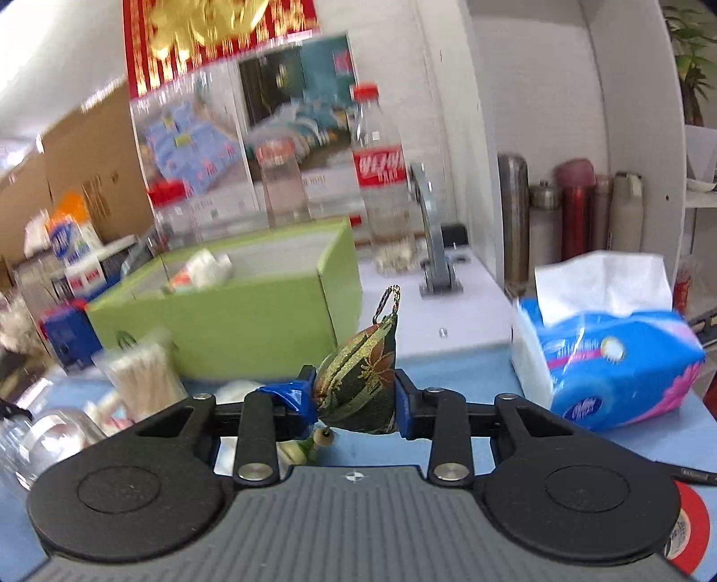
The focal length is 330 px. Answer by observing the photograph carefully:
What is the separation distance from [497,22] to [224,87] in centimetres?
47.3

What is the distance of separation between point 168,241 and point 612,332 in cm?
53.2

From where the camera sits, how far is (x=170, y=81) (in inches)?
17.16

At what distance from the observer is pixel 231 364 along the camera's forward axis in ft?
0.917

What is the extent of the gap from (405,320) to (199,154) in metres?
0.444

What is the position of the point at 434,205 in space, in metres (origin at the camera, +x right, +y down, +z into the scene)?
(0.083, -0.092, 0.336)

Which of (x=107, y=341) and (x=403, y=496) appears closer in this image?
(x=403, y=496)

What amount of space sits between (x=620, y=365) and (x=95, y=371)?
0.543m

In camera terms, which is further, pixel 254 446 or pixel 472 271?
pixel 472 271

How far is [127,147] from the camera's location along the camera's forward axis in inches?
19.29

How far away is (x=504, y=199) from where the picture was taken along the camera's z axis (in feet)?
1.571

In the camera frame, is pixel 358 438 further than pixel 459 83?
No

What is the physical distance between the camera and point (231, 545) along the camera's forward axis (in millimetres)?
37

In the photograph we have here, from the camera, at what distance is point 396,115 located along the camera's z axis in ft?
1.572

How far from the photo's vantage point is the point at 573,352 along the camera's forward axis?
0.537ft

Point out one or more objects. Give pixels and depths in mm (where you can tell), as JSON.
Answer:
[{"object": "green box", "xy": [251, 323], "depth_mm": 255}, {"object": "green brocade pouch", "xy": [359, 390], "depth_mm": 114}, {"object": "small frog charm", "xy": [321, 441]}]

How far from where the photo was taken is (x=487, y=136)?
0.986 ft

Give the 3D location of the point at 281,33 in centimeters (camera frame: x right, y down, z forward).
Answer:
(-12.0, -42.1, 41.2)
